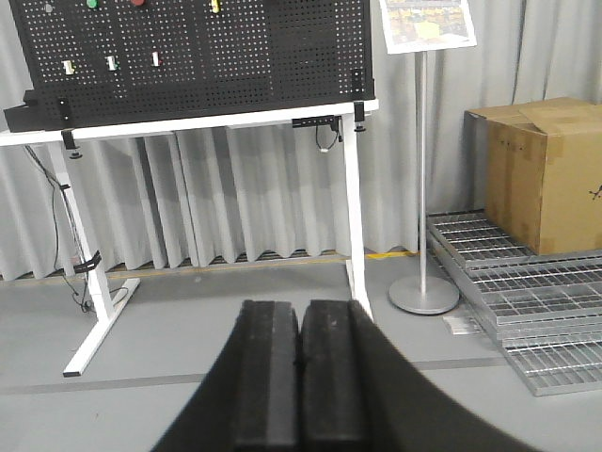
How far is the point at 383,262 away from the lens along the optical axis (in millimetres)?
2206

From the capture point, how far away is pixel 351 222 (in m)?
1.753

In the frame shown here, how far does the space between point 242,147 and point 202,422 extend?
81.39 inches

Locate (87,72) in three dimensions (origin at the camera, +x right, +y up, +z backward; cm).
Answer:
(-61.1, 40.1, -135.2)

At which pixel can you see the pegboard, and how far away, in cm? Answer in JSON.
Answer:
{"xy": [188, 47], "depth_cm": 133.1}

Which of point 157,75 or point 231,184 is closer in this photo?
point 157,75

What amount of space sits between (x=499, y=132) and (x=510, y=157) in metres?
0.141

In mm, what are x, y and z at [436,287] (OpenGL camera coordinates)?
(551, -310, -1878)

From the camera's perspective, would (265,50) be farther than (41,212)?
No

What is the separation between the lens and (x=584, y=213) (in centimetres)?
160.5

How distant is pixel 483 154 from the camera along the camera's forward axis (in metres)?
2.250

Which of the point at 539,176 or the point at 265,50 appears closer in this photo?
the point at 265,50

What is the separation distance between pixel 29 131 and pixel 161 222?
84.4 cm

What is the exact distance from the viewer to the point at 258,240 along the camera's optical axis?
226.5 centimetres

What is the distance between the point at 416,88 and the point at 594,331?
1126 millimetres

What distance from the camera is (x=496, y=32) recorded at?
6.710 ft

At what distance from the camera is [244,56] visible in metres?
1.339

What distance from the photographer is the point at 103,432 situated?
1.362 m
